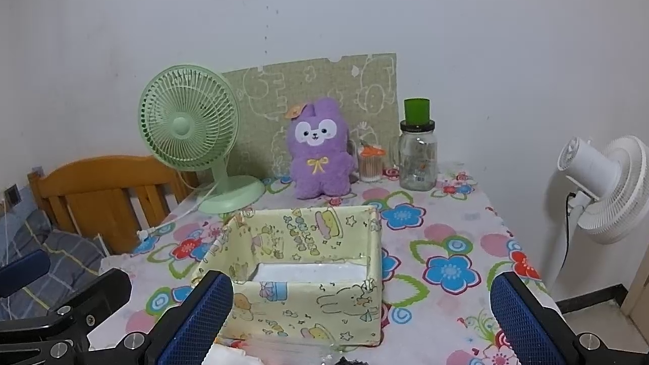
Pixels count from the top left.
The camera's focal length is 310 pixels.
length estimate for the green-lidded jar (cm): 19.0
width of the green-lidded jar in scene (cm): 7.9
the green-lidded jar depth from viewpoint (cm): 60.8
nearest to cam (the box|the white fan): box
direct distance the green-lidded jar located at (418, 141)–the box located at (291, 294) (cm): 42.4
